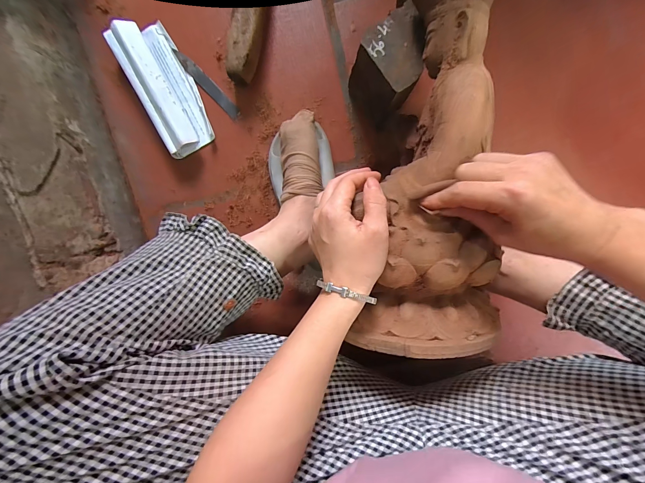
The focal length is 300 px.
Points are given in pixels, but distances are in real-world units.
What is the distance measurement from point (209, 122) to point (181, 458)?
0.463 meters

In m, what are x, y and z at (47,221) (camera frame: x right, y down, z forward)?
(-0.403, -0.030, 0.438)

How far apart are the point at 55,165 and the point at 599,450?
0.720m

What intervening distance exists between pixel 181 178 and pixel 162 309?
297 millimetres

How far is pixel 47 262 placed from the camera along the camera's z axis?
1.471 ft

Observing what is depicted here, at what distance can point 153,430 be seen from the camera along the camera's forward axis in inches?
9.85

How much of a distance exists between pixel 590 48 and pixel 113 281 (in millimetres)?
742

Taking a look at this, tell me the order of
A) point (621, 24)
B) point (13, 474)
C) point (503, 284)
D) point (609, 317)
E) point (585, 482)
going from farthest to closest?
point (621, 24) → point (503, 284) → point (609, 317) → point (585, 482) → point (13, 474)

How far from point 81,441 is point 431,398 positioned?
338 millimetres

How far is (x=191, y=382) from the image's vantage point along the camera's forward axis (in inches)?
10.96

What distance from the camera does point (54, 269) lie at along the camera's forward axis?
1.474 ft

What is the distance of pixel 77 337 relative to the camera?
0.830ft

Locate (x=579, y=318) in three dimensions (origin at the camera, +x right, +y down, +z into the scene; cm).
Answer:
(28.9, 8.6, 33.6)

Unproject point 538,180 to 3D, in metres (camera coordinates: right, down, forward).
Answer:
(0.160, -0.045, 0.221)

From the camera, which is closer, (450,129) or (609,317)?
(450,129)

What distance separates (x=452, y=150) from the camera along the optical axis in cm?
27.7

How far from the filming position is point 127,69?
480 millimetres

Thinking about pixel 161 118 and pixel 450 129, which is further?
pixel 161 118

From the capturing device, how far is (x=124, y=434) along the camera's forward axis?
0.794 feet

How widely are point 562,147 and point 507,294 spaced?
0.923 feet

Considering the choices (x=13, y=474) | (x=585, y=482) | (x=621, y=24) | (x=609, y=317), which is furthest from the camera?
(x=621, y=24)

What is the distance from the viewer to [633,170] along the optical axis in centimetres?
47.8

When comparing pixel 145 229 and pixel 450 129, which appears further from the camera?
pixel 145 229
